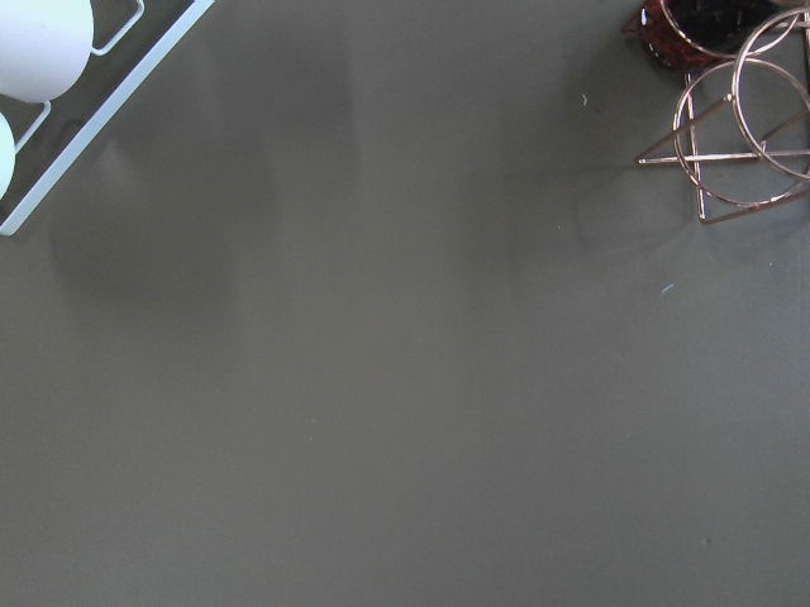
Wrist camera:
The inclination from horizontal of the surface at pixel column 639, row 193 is 0°.
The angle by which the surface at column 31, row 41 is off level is 57°.
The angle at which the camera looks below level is 87°.
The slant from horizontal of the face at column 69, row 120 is 0°.
